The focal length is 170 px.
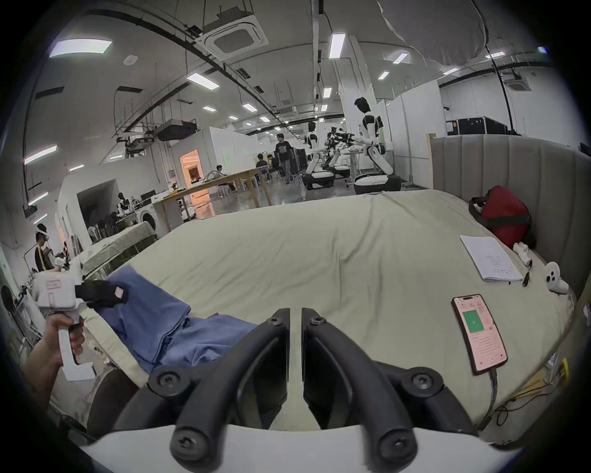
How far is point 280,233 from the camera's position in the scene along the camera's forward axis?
27.30 inches

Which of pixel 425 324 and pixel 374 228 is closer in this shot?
pixel 425 324

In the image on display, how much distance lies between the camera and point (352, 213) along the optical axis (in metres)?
0.752

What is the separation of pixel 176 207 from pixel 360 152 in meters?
3.832

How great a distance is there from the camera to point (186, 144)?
5960 millimetres

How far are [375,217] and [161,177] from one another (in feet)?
27.908

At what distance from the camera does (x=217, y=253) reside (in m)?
0.628

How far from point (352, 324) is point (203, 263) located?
0.532 metres

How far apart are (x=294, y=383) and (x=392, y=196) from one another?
0.983 m

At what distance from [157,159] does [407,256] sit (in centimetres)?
883.0

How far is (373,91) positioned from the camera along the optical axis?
7.929ft

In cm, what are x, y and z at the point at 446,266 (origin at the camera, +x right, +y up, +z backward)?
(36.2, -7.2, -31.2)

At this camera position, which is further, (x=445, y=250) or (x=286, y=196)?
(x=286, y=196)

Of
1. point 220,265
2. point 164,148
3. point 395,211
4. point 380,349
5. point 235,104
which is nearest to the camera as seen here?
point 380,349

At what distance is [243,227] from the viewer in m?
0.877

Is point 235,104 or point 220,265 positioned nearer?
point 220,265

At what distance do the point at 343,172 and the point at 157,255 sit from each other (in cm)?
465.9

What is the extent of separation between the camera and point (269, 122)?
7015 mm

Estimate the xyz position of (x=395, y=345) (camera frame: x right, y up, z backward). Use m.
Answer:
(0.151, -0.164, -0.204)

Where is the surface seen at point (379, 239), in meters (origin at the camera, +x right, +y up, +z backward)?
(0.259, -0.008, -0.499)

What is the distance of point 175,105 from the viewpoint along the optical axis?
204.84 inches

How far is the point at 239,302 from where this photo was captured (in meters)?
0.362

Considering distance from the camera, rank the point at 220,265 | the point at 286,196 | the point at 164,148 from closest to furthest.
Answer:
the point at 220,265, the point at 286,196, the point at 164,148
